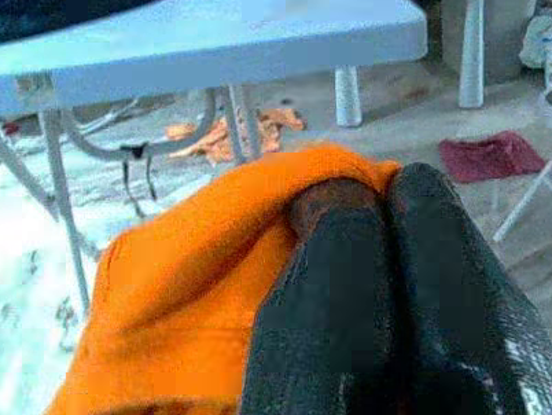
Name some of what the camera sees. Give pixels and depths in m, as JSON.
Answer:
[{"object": "orange shirt", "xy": [206, 283], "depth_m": 0.105}]

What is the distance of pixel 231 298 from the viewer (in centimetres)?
10.2

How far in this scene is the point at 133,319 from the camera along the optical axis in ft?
0.352

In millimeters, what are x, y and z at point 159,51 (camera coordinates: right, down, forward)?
(-109, -148, 528)

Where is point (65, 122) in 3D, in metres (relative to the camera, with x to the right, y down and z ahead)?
(-0.367, -0.150, 1.005)

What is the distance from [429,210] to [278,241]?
0.031 m

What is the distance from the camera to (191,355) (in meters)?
0.100

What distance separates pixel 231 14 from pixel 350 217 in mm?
570

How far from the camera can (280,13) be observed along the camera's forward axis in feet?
1.946

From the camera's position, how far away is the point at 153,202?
157.3 centimetres

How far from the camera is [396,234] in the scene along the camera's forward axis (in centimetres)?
7.9

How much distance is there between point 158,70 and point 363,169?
47.3 centimetres

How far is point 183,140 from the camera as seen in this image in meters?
1.028

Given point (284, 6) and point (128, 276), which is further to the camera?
point (284, 6)

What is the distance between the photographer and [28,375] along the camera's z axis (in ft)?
3.816

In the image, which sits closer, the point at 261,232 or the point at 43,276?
the point at 261,232

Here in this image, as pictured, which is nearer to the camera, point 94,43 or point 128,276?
point 128,276

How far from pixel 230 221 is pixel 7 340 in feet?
4.254
